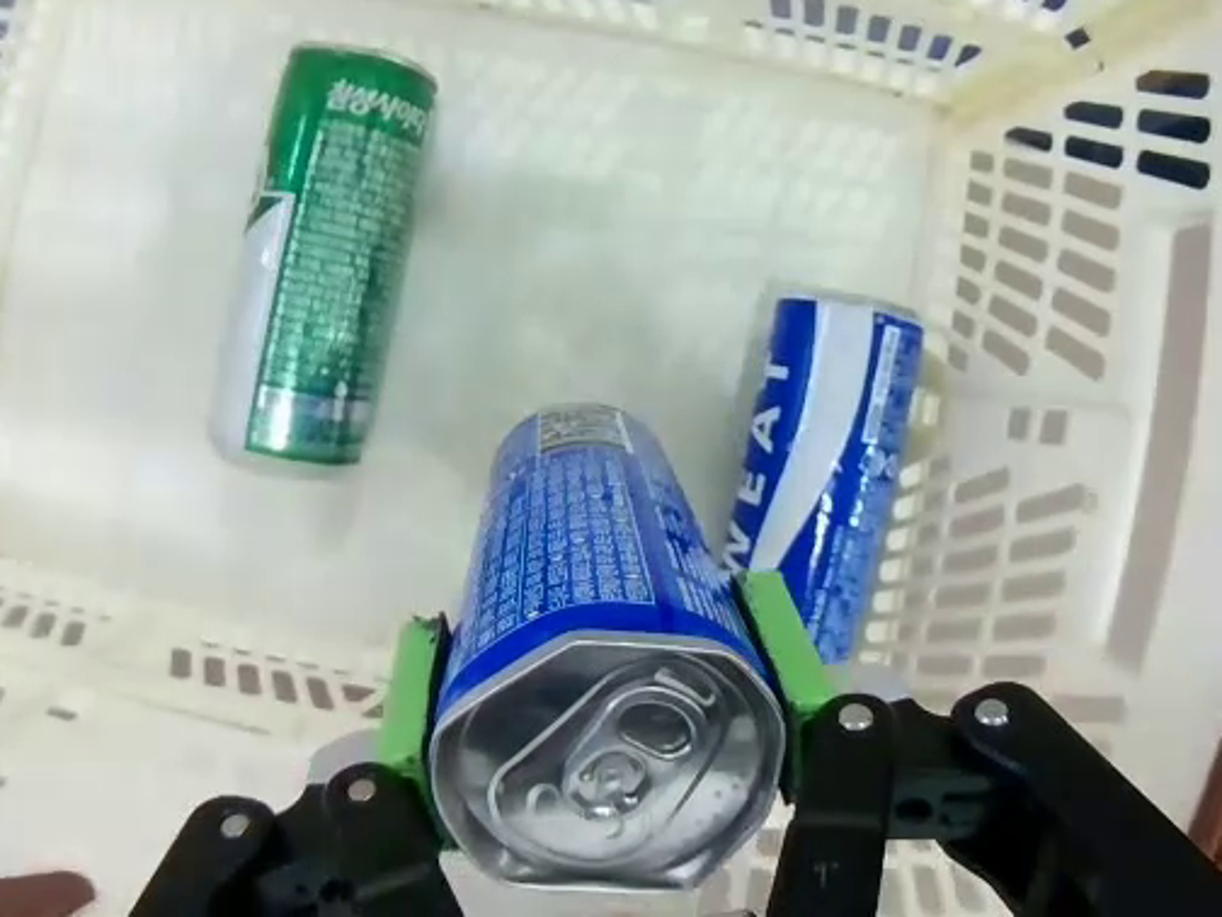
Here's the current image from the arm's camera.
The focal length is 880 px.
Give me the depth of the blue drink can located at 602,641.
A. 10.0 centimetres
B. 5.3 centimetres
A

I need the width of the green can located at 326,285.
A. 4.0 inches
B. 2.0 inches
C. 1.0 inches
B

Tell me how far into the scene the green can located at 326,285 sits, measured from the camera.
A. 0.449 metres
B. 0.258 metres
B

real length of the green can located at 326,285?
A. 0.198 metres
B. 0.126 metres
B

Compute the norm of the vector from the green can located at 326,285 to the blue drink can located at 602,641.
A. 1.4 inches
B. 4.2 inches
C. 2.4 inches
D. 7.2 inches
D

